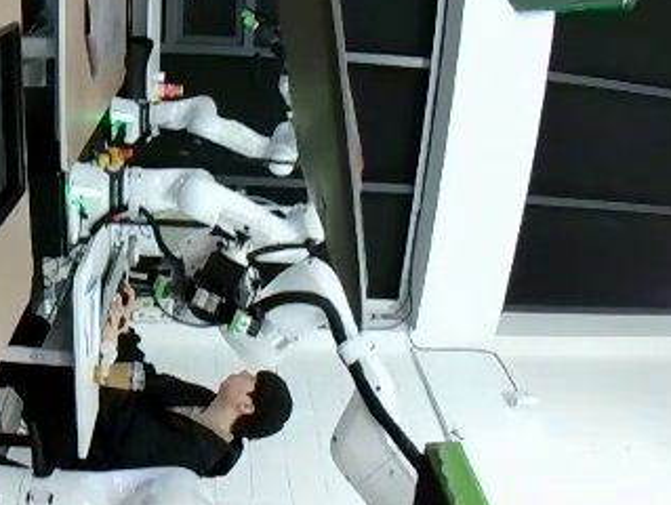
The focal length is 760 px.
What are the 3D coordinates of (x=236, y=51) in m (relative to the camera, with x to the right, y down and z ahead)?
(-0.592, -1.248, 4.591)

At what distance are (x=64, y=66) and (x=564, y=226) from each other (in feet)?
14.30

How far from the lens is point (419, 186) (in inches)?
199.99

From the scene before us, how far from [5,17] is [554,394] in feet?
15.16

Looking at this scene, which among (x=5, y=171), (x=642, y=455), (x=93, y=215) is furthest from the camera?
(x=642, y=455)

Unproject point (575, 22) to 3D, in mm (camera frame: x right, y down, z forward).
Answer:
(1599, -1477, 4678)

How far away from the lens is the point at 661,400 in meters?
4.79

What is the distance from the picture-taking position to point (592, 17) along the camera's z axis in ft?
15.36

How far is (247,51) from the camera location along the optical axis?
15.092 ft

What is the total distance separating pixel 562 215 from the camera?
208.07 inches

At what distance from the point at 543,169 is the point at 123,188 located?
3.80 m

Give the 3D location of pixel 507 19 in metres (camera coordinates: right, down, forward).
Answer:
(1.071, -1.384, 4.398)

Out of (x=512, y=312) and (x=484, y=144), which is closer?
(x=484, y=144)

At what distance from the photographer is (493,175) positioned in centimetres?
483.5

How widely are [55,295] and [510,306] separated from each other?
4.19m

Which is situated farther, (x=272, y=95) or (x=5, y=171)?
(x=272, y=95)

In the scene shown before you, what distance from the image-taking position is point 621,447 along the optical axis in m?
4.33

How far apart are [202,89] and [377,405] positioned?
3.96m

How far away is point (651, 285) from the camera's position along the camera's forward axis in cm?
565.5

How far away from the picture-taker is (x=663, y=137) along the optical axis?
5.12 metres

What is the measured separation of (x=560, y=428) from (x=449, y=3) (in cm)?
265.8

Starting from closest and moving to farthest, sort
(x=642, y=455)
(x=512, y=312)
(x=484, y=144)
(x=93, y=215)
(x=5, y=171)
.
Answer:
(x=5, y=171)
(x=93, y=215)
(x=642, y=455)
(x=484, y=144)
(x=512, y=312)

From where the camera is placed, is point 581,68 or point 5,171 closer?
point 5,171
